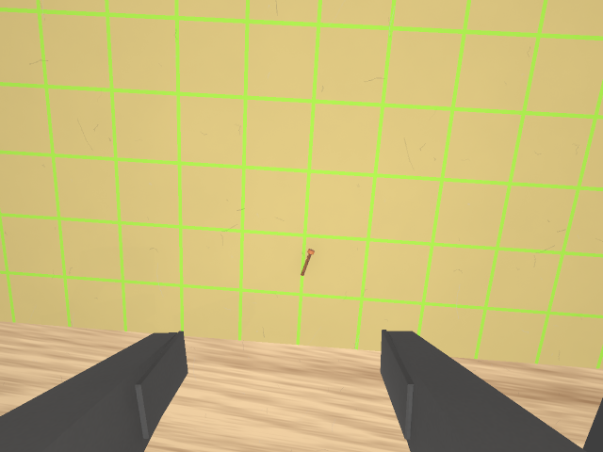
1. Sideways and up-down adjustment to point the claw at point (543, 199)? No need to be exact.
Right by 0.19 meters and up by 0.04 meters.
2. What is the lateral distance, with direction, from the gripper tips to the bolt? No need to be exact.
Right by 0.01 meters.
3. For alignment with point (422, 50), what lateral step should the arm take? No need to be exact.
Right by 0.09 meters.
4. What up/down adjustment of the end effector, in its own frame, centers it on point (422, 50)? No need to be exact.
Up by 0.15 meters.
